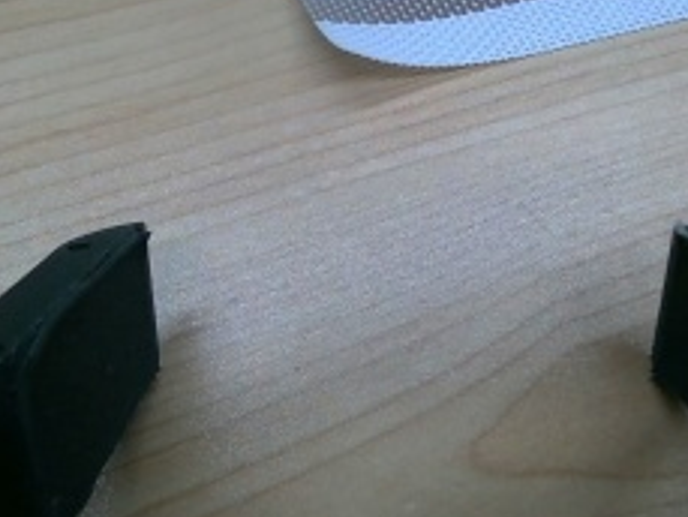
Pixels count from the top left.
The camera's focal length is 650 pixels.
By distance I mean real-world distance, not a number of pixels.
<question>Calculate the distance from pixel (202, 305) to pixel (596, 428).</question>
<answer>roughly 65 mm</answer>
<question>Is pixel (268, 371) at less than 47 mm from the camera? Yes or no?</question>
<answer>no</answer>
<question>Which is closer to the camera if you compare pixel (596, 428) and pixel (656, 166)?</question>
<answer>pixel (596, 428)</answer>
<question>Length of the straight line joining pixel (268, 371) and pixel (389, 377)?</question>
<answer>roughly 19 mm</answer>
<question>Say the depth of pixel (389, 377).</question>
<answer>roughly 104 mm</answer>
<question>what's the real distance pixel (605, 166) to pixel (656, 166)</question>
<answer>roughly 10 mm</answer>
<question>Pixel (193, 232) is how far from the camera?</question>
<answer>roughly 114 mm</answer>
